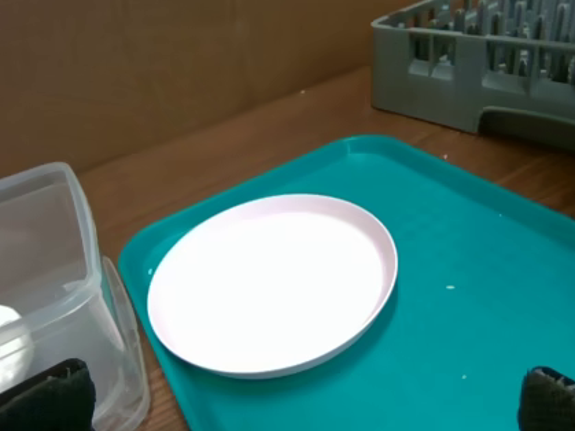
1. Need depth of the point at (437, 175) from the camera.
A) 320.0 cm
B) 163.1 cm
C) 42.4 cm
D) 83.1 cm
C
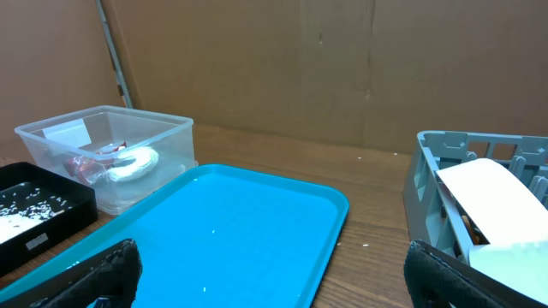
2. Need depth of the point at (197, 245) from the camera.
A) 36.4 cm
B) 4.1 cm
C) 17.6 cm
D) 8.5 cm
A
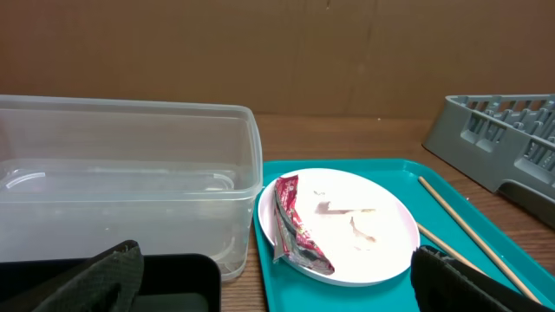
3. Need depth of the point at (151, 113) from the camera.
A) 35.2 cm
B) 70.8 cm
C) 142.1 cm
D) 17.6 cm
A
